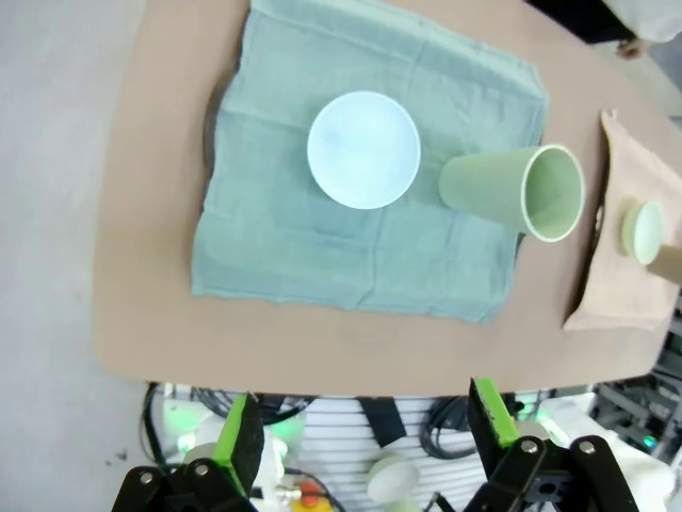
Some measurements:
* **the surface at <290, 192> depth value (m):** 0.40
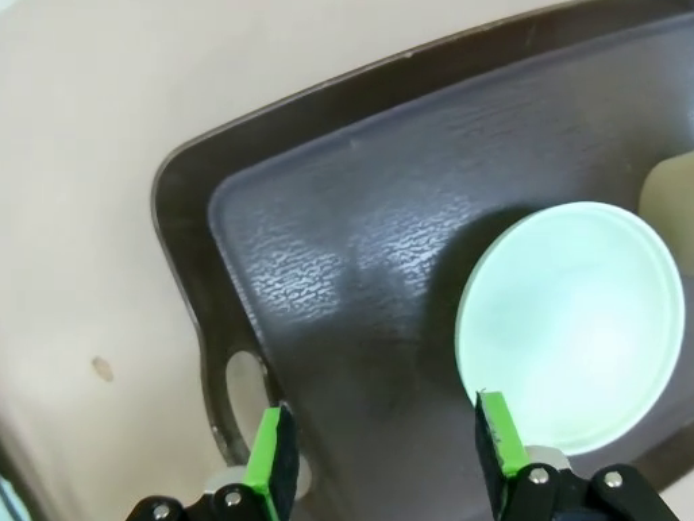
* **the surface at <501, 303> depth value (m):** 0.22
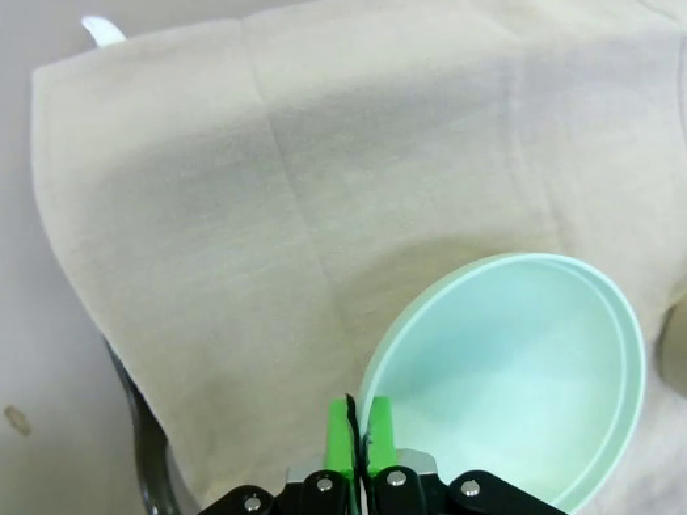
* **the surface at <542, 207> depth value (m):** 0.20
